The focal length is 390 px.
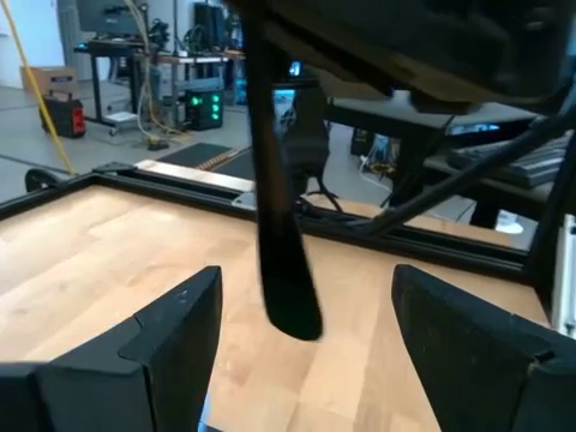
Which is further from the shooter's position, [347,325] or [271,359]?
[347,325]

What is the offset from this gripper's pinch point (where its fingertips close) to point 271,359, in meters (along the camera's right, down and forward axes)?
(-0.020, 0.112, 0.246)

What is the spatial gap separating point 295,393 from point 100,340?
0.961 feet

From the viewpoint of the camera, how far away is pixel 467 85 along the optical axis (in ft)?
0.317

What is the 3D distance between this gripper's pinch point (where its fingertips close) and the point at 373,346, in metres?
0.309

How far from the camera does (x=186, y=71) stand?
492.8 centimetres

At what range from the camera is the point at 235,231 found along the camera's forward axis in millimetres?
586

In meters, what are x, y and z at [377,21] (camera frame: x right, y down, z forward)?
(0.019, -0.041, 0.082)

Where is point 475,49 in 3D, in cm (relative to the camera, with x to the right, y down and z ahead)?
(4.5, -4.0, 9.6)

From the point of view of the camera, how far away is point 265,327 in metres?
0.395

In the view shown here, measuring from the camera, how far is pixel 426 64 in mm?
90

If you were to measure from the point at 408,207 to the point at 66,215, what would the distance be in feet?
1.648

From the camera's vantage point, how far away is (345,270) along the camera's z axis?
0.516m

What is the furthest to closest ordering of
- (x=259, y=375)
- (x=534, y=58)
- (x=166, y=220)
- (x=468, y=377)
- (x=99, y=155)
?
1. (x=99, y=155)
2. (x=166, y=220)
3. (x=259, y=375)
4. (x=534, y=58)
5. (x=468, y=377)

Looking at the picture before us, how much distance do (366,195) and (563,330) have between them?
263.9cm

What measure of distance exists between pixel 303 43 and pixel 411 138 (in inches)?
31.64

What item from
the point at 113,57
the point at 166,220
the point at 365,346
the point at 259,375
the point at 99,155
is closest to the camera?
the point at 259,375

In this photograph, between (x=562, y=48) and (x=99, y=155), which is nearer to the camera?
(x=562, y=48)

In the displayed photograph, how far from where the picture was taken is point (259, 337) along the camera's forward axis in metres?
0.381

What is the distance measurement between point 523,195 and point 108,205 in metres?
0.713

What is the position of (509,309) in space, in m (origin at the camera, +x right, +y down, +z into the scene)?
(0.264, 0.111, 0.474)

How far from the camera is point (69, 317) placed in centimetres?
37.5

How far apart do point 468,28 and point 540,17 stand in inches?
0.58

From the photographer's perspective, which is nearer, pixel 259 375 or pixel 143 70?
pixel 259 375

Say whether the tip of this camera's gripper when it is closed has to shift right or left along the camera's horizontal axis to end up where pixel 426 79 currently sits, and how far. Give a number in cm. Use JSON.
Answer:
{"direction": "right", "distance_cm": 2.9}

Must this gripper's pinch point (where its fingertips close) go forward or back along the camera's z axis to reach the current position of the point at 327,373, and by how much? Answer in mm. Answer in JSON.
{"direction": "forward", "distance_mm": 237}

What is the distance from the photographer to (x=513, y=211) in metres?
0.730
